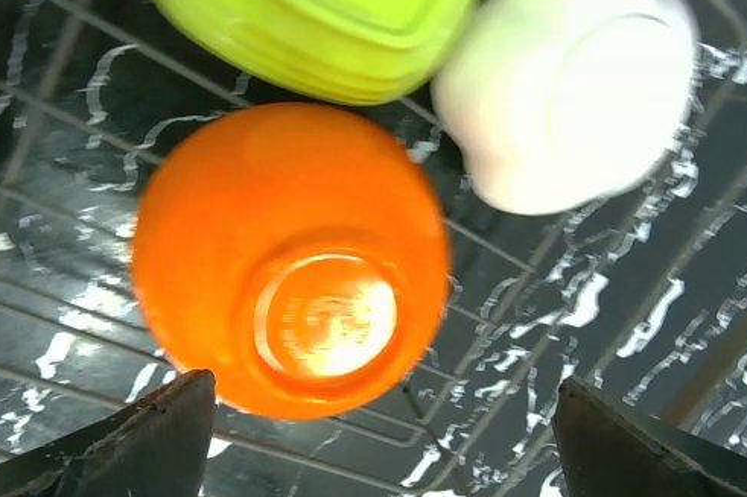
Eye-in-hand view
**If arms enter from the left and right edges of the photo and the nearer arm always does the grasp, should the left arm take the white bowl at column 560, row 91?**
no

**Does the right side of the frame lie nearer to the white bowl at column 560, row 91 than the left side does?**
yes

